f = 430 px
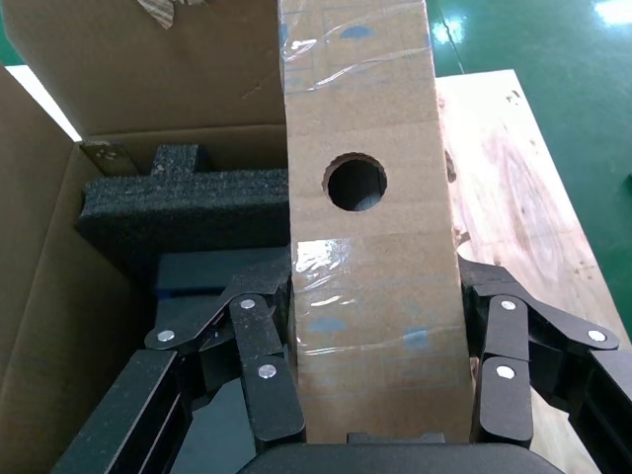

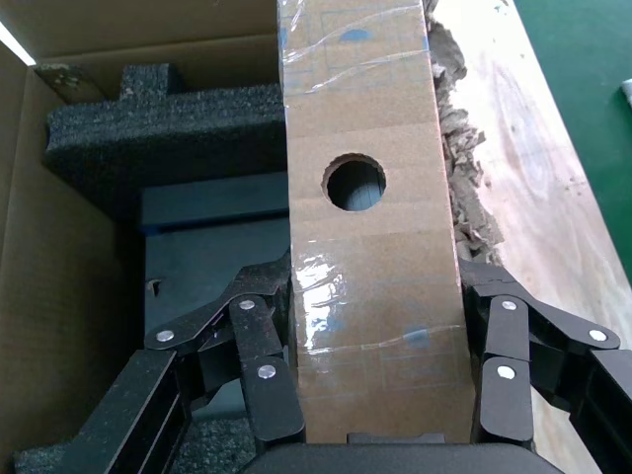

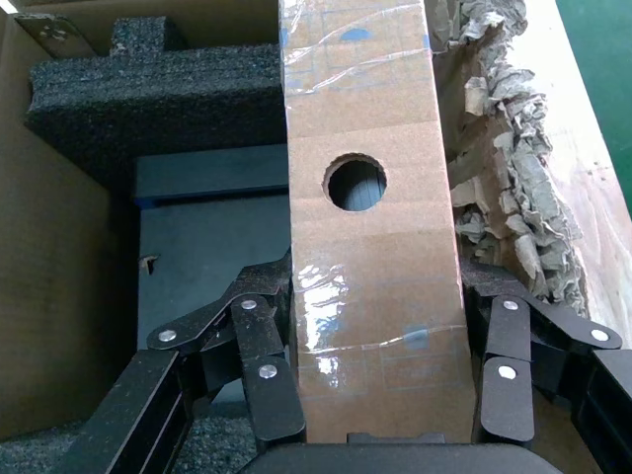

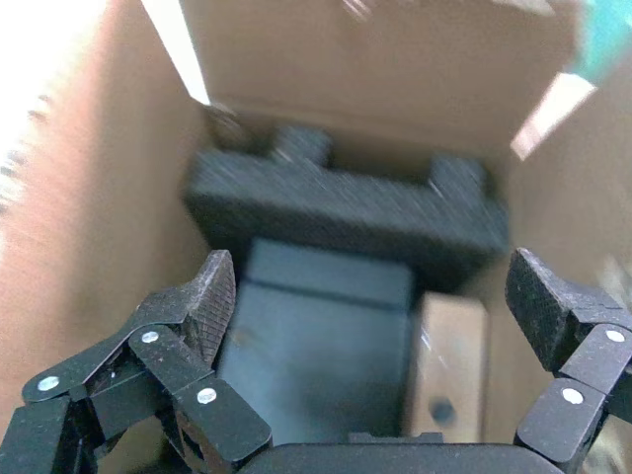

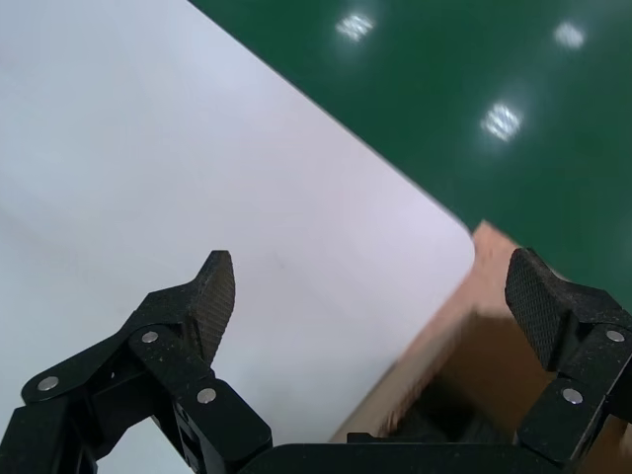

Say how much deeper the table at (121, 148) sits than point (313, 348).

0.075 metres

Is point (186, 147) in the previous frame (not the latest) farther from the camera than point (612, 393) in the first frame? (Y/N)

Y

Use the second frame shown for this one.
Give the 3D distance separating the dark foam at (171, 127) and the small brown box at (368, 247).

0.288 metres

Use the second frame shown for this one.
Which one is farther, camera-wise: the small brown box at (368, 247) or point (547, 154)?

point (547, 154)

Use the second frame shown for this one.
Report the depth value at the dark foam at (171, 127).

0.365 metres

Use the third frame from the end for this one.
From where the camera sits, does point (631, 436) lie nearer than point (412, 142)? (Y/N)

Y

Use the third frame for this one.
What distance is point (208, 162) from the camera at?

0.394 metres

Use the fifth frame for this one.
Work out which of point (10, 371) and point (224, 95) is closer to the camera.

point (10, 371)

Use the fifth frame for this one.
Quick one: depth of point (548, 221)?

0.552 metres

